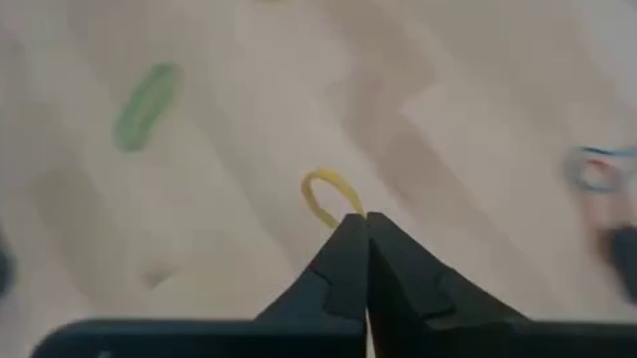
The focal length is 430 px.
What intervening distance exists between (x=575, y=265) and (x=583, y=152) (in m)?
0.084

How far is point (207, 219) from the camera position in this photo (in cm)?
32.4

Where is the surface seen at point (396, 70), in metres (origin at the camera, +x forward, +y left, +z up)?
(0.344, -0.063, 0.088)

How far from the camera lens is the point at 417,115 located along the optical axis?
0.332 meters

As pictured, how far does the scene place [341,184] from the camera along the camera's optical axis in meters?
0.323

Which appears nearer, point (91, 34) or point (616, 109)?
point (616, 109)

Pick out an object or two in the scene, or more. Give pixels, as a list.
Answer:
- yellow rubber band (327, 195)

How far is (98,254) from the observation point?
1.059 feet

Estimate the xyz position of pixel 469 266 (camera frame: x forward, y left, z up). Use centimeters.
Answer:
(30.2, -10.6, -6.1)

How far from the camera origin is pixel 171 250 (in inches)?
12.58

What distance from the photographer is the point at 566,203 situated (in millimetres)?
308

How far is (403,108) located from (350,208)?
0.090 metres

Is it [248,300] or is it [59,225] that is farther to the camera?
[59,225]

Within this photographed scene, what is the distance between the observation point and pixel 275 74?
1.149 ft

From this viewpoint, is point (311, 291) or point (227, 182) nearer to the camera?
point (311, 291)

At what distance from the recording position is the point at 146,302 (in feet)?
1.022

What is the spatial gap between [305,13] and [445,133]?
0.156 m

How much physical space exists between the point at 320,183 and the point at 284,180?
0.089 feet
